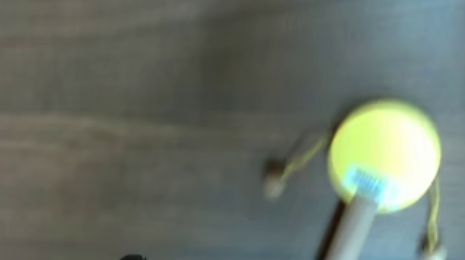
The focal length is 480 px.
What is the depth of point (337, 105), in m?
0.23
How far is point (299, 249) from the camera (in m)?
0.25
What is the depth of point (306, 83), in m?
0.22
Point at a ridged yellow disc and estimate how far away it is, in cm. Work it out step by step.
Pixel: (386, 139)
Edges: (334, 138), (436, 171)
Size in the image = √((436 − 334)² + (171 − 138)²) = 107 px
Actual size ≈ 4.9 cm
Distance = focal length × actual size ÷ size in the image = 480 × 4.9 ÷ 107 = 22.0 cm
